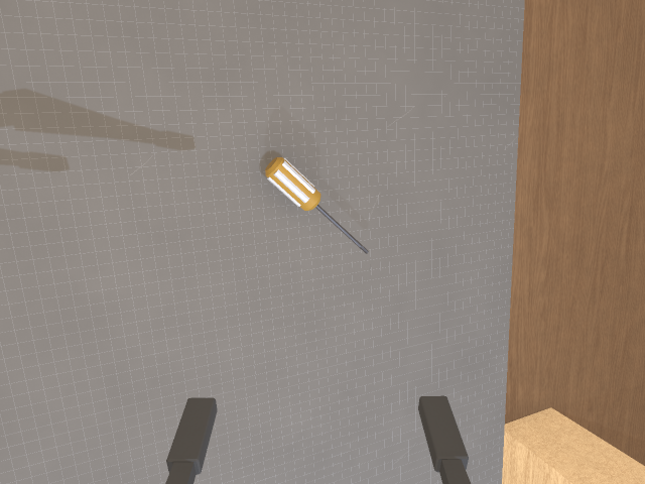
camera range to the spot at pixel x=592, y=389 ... 1747 mm
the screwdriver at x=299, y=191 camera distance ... 345 mm
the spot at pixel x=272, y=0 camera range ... 331 mm
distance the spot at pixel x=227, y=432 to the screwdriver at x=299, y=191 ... 226 mm
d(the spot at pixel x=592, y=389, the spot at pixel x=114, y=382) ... 1957 mm
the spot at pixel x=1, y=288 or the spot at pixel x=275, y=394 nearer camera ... the spot at pixel x=1, y=288
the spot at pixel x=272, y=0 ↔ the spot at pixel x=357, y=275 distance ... 242 mm
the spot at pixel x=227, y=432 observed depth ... 384 mm
